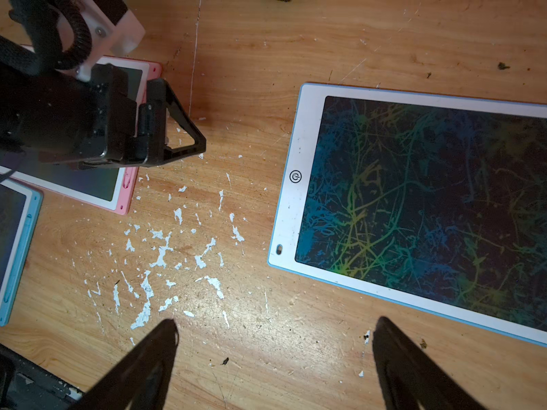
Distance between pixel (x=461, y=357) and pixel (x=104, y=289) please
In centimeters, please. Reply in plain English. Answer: Going straight from pixel (x=461, y=357) to pixel (x=104, y=289) covers 40.4 cm.
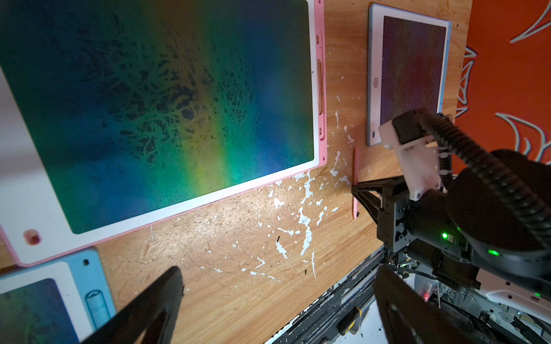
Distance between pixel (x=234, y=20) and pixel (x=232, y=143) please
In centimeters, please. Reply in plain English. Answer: Going straight from pixel (x=234, y=20) to pixel (x=232, y=143) covers 10.2 cm.
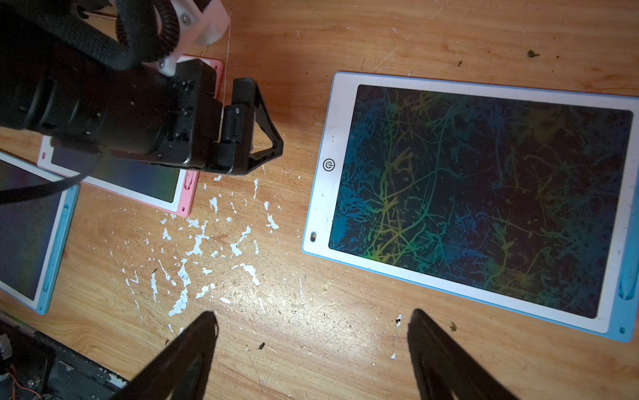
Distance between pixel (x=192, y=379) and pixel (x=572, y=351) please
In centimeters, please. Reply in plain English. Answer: Going straight from pixel (x=192, y=379) to pixel (x=572, y=351) covers 29.2 cm.
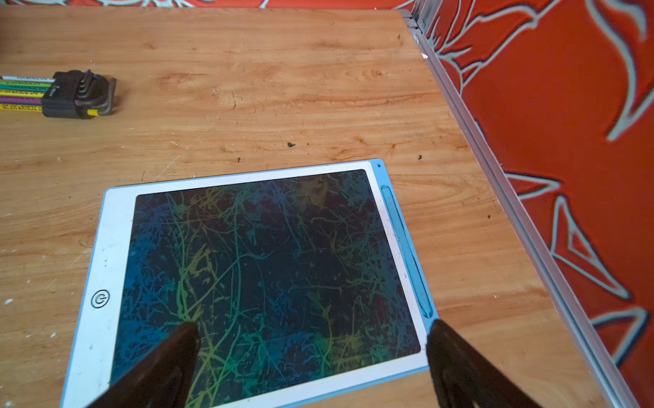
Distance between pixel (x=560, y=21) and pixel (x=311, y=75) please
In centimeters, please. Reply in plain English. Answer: Going straight from pixel (x=560, y=21) to pixel (x=311, y=75) covers 28.6 cm.
